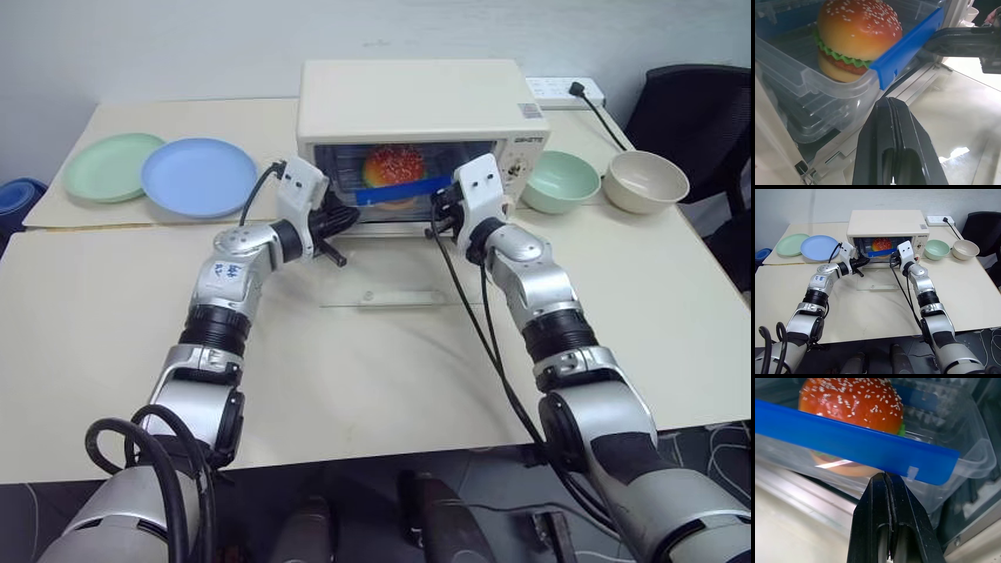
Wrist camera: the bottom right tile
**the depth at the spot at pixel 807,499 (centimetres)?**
15.1 centimetres

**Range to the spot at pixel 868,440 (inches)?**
3.4 inches

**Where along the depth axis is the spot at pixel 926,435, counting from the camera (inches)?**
9.6 inches

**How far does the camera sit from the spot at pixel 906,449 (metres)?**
0.083 metres

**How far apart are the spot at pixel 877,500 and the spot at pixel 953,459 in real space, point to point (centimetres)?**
4.7 centimetres

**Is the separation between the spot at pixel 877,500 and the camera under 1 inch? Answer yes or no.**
no

